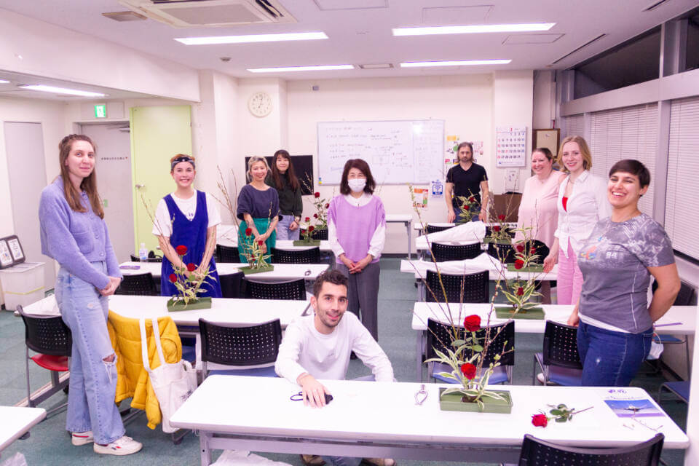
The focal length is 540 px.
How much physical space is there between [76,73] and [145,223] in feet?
10.2

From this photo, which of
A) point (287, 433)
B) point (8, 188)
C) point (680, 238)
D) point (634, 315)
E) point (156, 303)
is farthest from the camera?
point (8, 188)

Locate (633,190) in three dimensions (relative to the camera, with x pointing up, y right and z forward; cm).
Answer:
(19, 124, 234)

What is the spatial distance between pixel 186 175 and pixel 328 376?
69.9 inches

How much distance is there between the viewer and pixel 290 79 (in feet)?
26.7

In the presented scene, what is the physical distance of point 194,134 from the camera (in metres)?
7.05

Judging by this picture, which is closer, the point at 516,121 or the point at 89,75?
the point at 89,75

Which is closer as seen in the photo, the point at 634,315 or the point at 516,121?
the point at 634,315

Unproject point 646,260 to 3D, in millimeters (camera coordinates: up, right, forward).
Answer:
(-115, 1254, 2262)

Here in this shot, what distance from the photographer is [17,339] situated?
5.00 metres

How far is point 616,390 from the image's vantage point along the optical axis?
2.16 meters

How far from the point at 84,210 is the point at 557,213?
3750 millimetres

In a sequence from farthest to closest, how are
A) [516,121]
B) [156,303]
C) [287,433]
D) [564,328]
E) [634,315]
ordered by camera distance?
[516,121]
[156,303]
[564,328]
[634,315]
[287,433]

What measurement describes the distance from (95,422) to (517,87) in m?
6.68

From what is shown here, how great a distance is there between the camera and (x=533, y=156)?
184 inches

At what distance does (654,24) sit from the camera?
4.75 meters

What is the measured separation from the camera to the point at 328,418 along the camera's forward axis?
6.41ft

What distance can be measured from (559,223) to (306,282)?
2.16 meters

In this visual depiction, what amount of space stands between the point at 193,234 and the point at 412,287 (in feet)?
11.3

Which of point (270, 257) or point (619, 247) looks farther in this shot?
point (270, 257)

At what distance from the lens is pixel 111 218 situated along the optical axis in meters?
7.62

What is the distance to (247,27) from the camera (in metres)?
4.44

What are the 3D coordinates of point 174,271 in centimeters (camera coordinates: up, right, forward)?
(-26, -119, 365)
